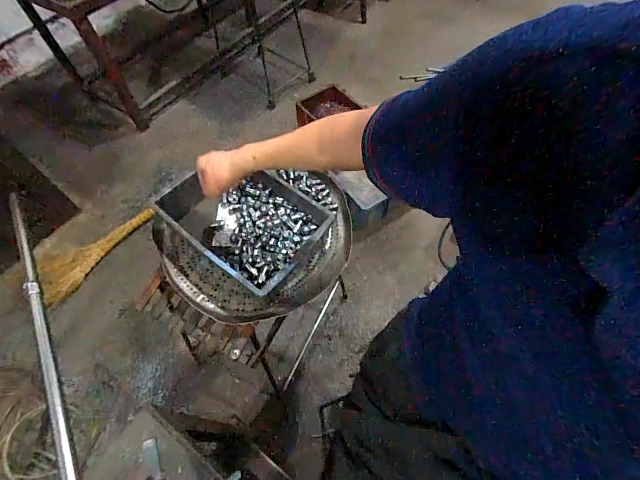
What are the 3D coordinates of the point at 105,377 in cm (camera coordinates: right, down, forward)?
(-81.5, 52.2, 130.3)

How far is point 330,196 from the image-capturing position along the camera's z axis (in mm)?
737

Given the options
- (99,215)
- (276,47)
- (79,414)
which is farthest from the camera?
(276,47)

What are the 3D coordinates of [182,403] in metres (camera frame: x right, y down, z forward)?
(-0.490, 0.581, 1.220)

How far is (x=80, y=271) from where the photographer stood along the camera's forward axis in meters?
1.42

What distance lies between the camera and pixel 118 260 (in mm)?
1497

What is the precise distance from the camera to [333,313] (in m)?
1.33

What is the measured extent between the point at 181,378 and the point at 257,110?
1671mm

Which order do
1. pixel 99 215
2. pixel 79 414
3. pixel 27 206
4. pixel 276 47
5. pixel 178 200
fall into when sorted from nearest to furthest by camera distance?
pixel 178 200 < pixel 79 414 < pixel 27 206 < pixel 99 215 < pixel 276 47

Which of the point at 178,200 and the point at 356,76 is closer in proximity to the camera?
the point at 178,200

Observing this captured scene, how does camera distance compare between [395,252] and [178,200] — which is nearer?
[178,200]

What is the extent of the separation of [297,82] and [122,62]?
1020 mm

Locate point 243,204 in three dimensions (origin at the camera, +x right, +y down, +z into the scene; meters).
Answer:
(-0.160, -0.074, 0.715)

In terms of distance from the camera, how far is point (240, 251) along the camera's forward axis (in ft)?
2.11

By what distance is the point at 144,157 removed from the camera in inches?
74.11

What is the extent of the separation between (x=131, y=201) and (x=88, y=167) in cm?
25.6

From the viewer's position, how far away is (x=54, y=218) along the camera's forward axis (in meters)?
1.65

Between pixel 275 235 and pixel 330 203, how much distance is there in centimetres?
15.7

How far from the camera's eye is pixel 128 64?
196.9cm

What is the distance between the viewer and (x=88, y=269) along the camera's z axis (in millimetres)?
1437

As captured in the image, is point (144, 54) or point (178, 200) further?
point (144, 54)

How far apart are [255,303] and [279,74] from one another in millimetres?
2114

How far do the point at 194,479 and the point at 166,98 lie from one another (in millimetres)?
1995
